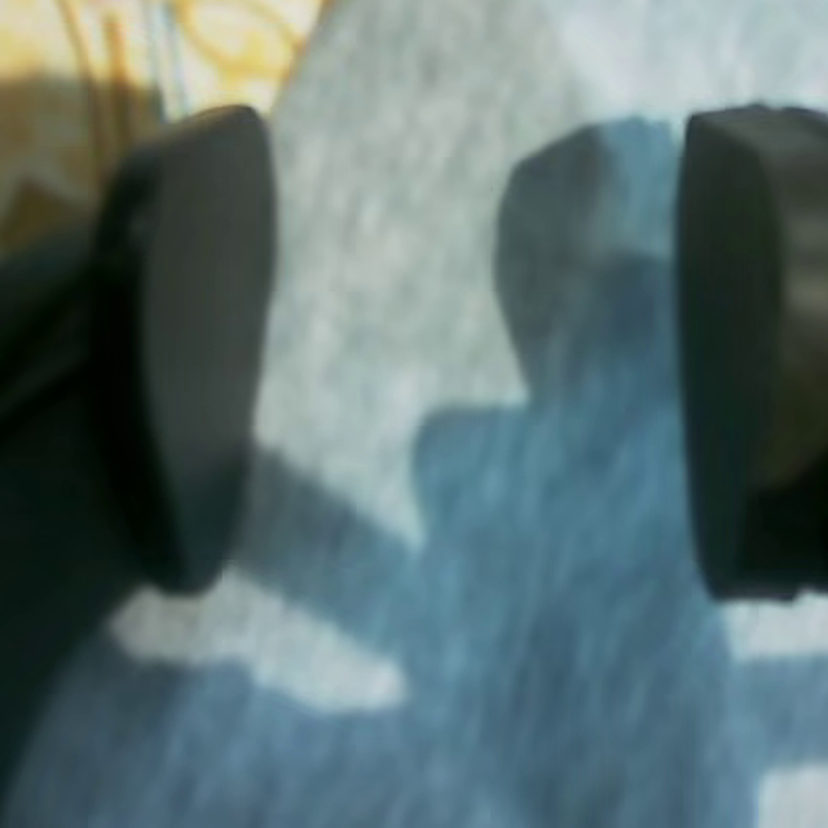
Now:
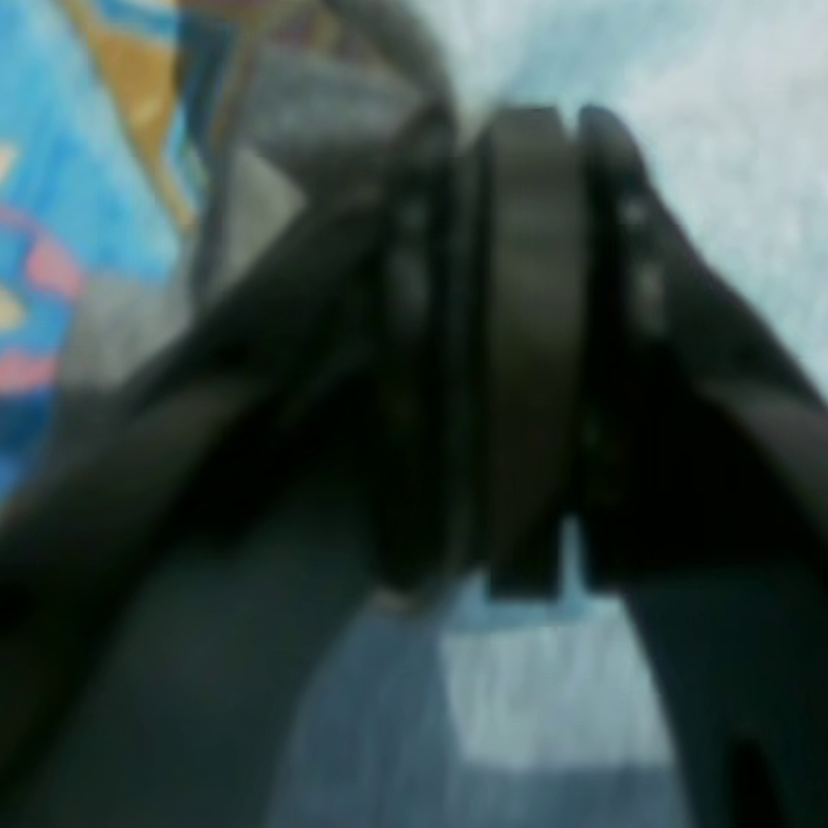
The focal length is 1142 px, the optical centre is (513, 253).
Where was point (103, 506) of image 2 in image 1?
on the gripper
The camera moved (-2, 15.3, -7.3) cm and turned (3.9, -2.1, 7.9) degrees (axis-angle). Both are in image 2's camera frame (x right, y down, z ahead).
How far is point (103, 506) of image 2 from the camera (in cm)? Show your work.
Match in image 1: it moves with the camera, so can't triangulate
Depth ≈ 7.0 cm
